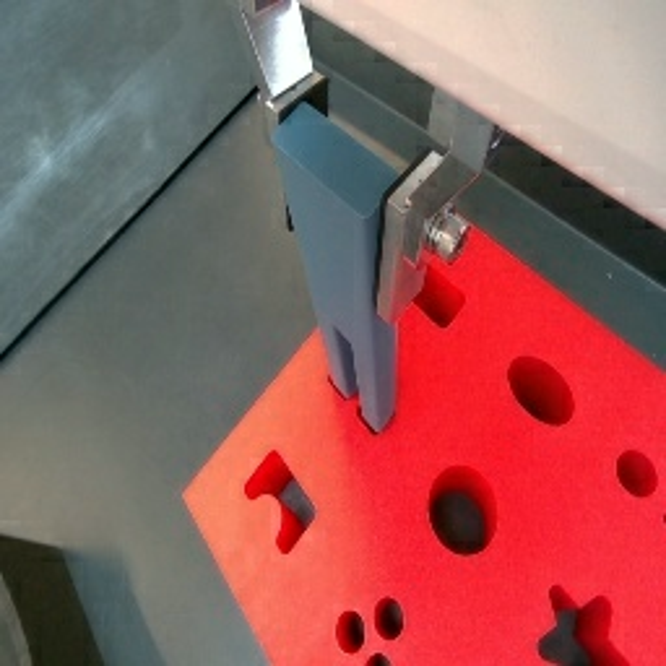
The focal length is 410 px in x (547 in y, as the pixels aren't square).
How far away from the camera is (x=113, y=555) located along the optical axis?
292 mm

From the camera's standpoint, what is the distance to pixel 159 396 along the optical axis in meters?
0.331

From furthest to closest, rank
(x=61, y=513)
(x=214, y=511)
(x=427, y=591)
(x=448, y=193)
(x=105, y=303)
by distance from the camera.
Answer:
1. (x=105, y=303)
2. (x=61, y=513)
3. (x=214, y=511)
4. (x=427, y=591)
5. (x=448, y=193)

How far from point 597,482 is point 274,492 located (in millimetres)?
188

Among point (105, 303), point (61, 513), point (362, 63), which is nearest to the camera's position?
point (61, 513)

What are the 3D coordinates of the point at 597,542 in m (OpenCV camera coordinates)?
(0.131, 0.076, 0.194)

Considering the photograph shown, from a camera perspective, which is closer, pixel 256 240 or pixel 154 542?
pixel 154 542

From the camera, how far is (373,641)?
198mm

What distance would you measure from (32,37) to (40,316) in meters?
0.196

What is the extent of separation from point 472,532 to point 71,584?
278 mm

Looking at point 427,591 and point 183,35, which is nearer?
point 427,591

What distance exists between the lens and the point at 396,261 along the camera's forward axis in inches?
4.56

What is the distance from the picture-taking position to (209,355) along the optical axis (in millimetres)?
336

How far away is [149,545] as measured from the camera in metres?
0.289

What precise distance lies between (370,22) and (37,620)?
0.984 feet

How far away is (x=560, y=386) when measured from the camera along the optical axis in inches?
9.06

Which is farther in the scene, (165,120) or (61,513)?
(165,120)

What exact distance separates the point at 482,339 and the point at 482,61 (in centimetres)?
19.1

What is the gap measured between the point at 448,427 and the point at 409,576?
63 mm

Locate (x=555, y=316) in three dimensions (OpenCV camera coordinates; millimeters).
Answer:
(136, -7, 239)

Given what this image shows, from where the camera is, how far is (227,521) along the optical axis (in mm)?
234

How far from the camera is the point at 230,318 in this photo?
0.344 metres

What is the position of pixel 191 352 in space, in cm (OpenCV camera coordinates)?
(-11.3, 1.2, 34.0)
